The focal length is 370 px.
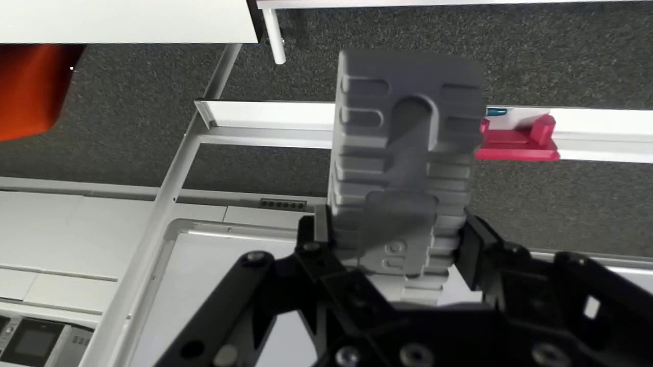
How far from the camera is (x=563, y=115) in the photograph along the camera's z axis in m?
0.466

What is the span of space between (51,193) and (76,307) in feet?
3.100

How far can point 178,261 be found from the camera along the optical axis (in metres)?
0.609

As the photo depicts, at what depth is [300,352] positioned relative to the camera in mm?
516

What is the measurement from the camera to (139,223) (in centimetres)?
201.2

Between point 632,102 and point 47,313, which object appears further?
point 47,313

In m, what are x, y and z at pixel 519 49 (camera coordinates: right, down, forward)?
(0.598, -0.426, 1.173)

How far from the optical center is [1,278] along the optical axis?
1.910m

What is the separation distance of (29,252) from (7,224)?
34.9 cm

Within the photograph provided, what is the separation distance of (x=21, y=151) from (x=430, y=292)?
2822 millimetres

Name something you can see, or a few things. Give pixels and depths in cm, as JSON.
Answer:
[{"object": "board eraser", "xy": [408, 133], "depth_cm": 13.8}]

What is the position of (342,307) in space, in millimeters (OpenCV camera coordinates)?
(3, 29, 90)

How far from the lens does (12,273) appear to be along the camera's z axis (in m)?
1.918

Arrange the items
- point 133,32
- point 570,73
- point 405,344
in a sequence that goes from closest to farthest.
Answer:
1. point 405,344
2. point 133,32
3. point 570,73

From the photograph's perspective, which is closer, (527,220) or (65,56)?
(65,56)

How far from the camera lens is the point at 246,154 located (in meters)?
1.750

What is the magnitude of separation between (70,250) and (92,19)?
1967 millimetres

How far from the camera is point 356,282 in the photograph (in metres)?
0.101
